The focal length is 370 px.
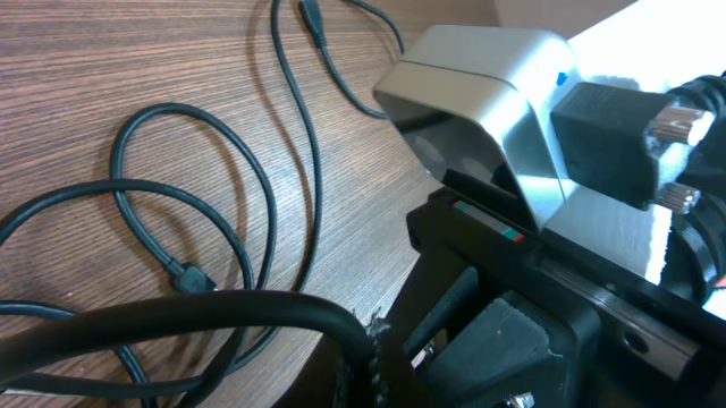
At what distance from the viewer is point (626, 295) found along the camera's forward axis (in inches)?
3.75

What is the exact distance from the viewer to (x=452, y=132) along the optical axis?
0.09 meters

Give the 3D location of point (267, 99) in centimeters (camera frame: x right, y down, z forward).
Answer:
(-6.9, -7.6, 26.3)

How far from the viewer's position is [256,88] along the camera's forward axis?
10.11 inches

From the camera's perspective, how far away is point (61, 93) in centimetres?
16.9

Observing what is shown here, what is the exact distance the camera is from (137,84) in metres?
0.20

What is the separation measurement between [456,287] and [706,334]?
0.189ft

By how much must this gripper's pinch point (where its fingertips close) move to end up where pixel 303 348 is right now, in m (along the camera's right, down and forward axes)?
(-0.040, 0.064, 0.156)

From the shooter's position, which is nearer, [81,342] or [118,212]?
[81,342]

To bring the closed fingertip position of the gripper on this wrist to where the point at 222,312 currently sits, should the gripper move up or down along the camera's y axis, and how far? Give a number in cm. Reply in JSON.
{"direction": "up", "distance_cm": 1.7}

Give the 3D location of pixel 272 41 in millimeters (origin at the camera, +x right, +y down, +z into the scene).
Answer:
(-69, -124, 276)

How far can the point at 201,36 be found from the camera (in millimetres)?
230

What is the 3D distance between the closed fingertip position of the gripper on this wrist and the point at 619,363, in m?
0.07

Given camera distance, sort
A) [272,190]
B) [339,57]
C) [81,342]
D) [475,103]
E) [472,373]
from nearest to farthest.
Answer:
[81,342], [475,103], [472,373], [272,190], [339,57]

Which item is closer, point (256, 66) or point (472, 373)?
point (472, 373)

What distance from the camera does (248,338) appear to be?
0.22 metres

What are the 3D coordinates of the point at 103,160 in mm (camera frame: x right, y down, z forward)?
(-127, -22, 178)

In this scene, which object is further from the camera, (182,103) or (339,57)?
(339,57)

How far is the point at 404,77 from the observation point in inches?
3.57

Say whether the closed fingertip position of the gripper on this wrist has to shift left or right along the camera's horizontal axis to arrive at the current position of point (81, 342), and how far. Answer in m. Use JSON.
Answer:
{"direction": "left", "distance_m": 0.040}

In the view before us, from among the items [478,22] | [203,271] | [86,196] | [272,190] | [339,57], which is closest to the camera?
[86,196]

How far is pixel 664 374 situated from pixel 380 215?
0.867 feet

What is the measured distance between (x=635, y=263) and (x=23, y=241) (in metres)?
0.23

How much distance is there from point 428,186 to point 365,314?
0.587 feet

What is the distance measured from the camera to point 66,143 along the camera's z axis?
16.7 cm

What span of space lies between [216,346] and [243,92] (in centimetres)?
16.1

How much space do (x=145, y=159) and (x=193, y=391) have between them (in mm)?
122
